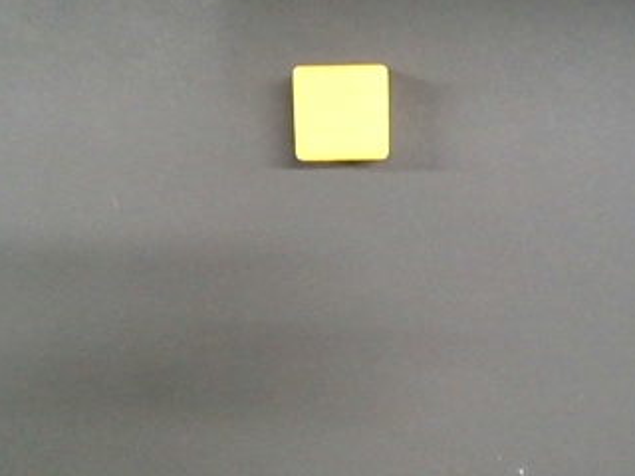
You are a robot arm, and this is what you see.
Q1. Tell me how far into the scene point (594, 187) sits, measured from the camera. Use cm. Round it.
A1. Approximately 45 cm.

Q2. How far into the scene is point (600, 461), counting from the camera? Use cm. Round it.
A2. Around 48 cm.

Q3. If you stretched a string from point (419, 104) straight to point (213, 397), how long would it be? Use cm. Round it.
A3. About 22 cm, straight-line.

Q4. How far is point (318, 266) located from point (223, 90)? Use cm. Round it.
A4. Best guess: 12 cm.

